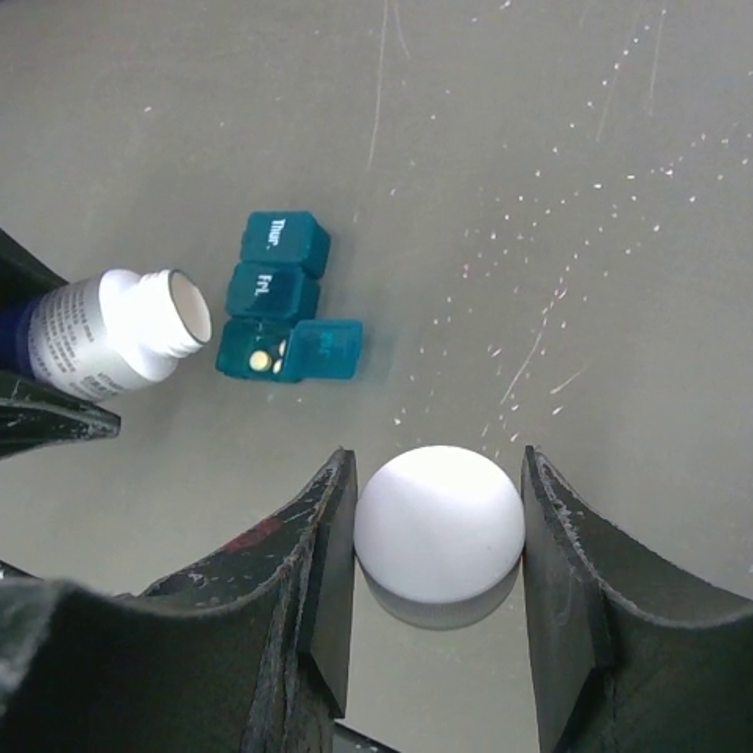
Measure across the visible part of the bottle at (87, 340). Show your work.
Actual size ≈ 4.7 cm
Edges: (69, 286), (107, 397)
Apparent size = √((107 − 69)² + (397 − 286)²) = 117 px
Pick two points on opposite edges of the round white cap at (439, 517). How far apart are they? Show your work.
Actual size ≈ 4.0 cm
Edges: (439, 446), (439, 628)
Apparent size = 628 − 446 = 182 px
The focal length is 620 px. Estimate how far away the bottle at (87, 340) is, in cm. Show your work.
Distance from the camera = focal length × actual size / apparent size = 620 × 4.7 / 117 = 24.9 cm
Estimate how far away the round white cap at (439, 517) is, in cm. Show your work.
Distance from the camera = focal length × actual size / apparent size = 620 × 4.0 / 182 = 13.6 cm
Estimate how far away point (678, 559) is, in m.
0.25
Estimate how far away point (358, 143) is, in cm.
34.4
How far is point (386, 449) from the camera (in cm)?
29.2
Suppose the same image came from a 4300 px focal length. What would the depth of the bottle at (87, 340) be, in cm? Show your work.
Distance from the camera = focal length × actual size / apparent size = 4300 × 4.7 / 117 = 172.7 cm
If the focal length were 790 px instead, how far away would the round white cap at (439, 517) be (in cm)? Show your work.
Distance from the camera = focal length × actual size / apparent size = 790 × 4.0 / 182 = 17.4 cm
